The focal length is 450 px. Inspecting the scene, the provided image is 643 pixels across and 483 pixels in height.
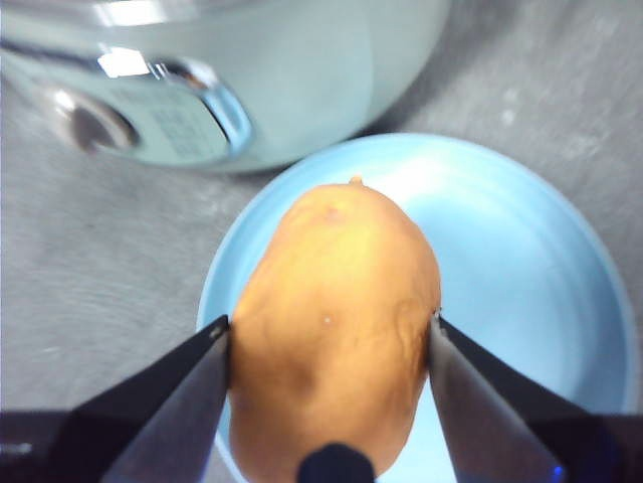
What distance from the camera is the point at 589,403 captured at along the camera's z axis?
21.1cm

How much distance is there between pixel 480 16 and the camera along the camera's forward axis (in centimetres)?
28.8

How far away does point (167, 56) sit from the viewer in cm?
15.7

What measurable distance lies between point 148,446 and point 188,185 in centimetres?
21.0

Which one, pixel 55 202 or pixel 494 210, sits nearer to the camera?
pixel 494 210

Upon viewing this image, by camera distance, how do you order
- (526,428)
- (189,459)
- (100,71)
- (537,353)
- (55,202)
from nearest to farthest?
(526,428) < (189,459) < (100,71) < (537,353) < (55,202)

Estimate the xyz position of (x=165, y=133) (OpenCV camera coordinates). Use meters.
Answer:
(-0.069, -0.045, 0.191)

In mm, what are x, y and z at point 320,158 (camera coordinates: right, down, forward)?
(-5, -44, 241)

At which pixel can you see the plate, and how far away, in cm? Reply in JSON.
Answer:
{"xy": [522, 273], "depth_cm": 23.7}

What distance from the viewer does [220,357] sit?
11.5 centimetres

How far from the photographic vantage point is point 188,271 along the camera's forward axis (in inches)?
10.09

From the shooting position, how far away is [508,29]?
284 millimetres

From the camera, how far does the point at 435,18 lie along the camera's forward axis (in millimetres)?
221

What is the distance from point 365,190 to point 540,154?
0.171m

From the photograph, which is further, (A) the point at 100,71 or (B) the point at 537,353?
(B) the point at 537,353

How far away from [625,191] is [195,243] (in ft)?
0.793

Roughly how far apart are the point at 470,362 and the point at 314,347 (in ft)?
0.116

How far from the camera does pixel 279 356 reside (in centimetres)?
10.8
